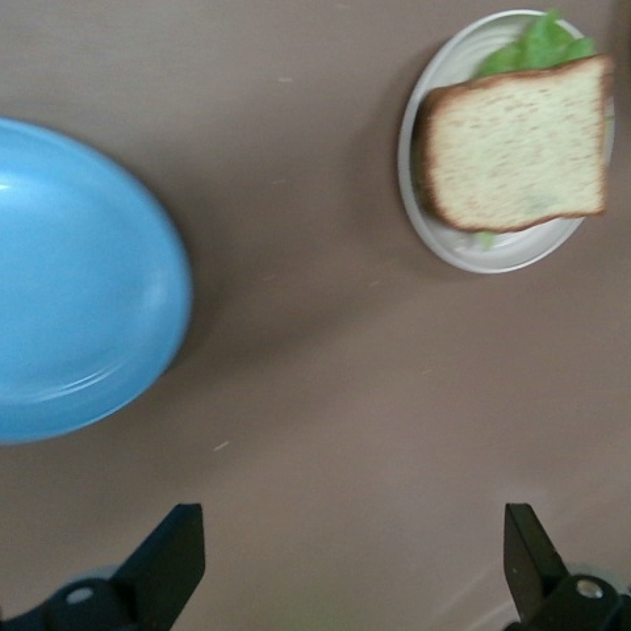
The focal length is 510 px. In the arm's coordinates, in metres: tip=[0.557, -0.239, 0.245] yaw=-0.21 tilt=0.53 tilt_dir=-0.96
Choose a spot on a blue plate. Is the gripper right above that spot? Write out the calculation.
Blue plate: at (78, 279)
Where the gripper would land: (235, 271)
Error right in the image ≈ -0.100 m
Error up in the image ≈ 0.014 m
Image right, in the arm's axes = (cos(yaw), sin(yaw)) = (cos(-0.21), sin(-0.21)) = (0.978, -0.208)
Image up, in the arm's axes = (-sin(yaw), cos(yaw)) = (0.208, 0.978)
Move = error right · image right + error up · image up = -0.100 · (0.978, -0.208) + 0.014 · (0.208, 0.978) = (-0.095, 0.034) m
Target = tip + move = (0.557, -0.239) + (-0.095, 0.034) = (0.462, -0.205) m
Length of the move = √((-0.095)² + 0.034²) = 0.101 m
Lined up (within 0.02 m)? 0.101 ≥ 0.02, so no
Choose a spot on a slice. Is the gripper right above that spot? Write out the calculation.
Slice: at (510, 158)
Where the gripper would land: (235, 271)
Error right in the image ≈ 0.217 m
Error up in the image ≈ 0.070 m
Image right, in the arm's axes = (cos(yaw), sin(yaw)) = (cos(-0.21), sin(-0.21)) = (0.978, -0.208)
Image up, in the arm's axes = (-sin(yaw), cos(yaw)) = (0.208, 0.978)
Move = error right · image right + error up · image up = 0.217 · (0.978, -0.208) + 0.070 · (0.208, 0.978) = (0.227, 0.023) m
Target = tip + move = (0.557, -0.239) + (0.227, 0.023) = (0.784, -0.216) m
Length of the move = √(0.227² + 0.023²) = 0.228 m
Lined up (within 0.02 m)? 0.228 ≥ 0.02, so no
